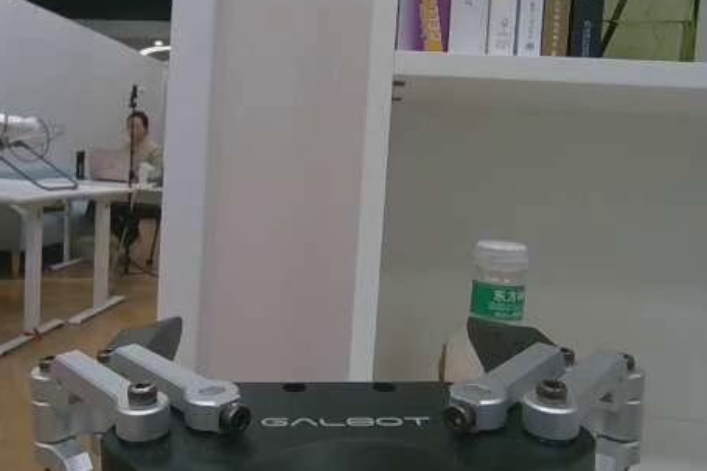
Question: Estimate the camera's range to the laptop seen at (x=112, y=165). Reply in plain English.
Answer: I'd say 453.2 cm.

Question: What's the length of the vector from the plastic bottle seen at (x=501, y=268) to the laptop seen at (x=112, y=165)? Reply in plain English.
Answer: It comes to 433.8 cm.

